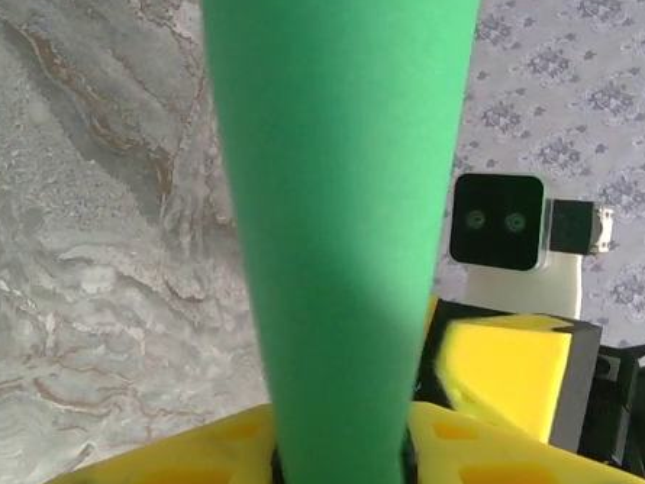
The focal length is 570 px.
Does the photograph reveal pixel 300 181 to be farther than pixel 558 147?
No

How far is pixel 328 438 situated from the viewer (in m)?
0.061

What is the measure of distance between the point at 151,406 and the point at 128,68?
0.670 ft

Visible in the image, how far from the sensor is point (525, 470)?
0.228 feet

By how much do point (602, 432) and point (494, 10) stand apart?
64.7 centimetres

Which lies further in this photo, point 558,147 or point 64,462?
point 558,147

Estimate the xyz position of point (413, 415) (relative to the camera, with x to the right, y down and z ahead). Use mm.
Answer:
(13, 25, 82)

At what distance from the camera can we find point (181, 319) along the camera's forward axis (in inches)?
14.74

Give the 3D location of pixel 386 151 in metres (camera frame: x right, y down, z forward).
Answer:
(0.006, -0.008, 0.053)

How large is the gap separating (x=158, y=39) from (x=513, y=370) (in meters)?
0.317

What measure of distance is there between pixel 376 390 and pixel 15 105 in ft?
0.906

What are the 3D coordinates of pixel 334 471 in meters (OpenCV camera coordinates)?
(0.001, 0.025, 0.062)

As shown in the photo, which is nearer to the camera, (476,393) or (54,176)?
(476,393)

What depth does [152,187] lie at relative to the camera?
14.13 inches

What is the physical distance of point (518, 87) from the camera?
708 mm

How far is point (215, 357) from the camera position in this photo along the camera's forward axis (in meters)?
0.402

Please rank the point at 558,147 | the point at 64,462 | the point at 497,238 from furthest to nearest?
the point at 558,147 > the point at 64,462 > the point at 497,238

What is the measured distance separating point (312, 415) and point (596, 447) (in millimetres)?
185

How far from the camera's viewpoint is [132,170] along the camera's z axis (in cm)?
34.4

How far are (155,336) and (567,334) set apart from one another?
0.255 m

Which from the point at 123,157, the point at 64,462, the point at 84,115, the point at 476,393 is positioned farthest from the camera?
the point at 123,157

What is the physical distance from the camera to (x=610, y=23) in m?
0.662

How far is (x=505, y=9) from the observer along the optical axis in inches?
28.19
